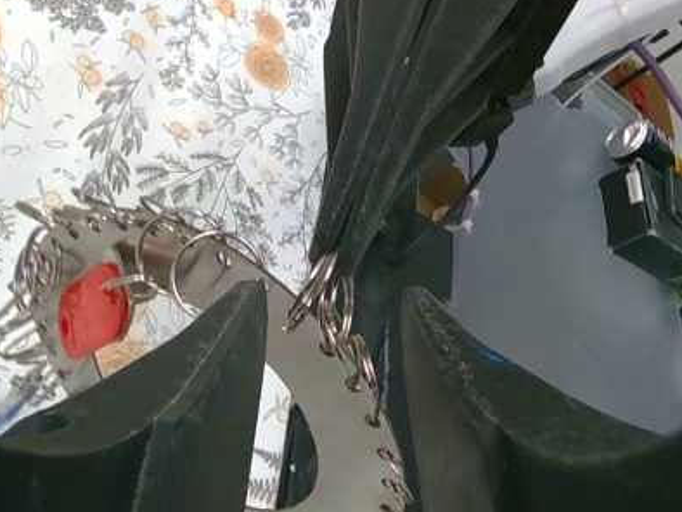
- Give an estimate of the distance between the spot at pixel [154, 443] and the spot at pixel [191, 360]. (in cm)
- Just about 3 centimeters.
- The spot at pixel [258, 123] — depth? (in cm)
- Roughly 48 centimeters from the viewpoint.
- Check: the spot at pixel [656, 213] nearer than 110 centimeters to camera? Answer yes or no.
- yes
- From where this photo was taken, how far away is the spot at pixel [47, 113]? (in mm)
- Approximately 379 millimeters.
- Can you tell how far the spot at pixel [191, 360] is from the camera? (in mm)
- It's about 97 millimeters away.
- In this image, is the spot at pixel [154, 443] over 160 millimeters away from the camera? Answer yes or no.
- no
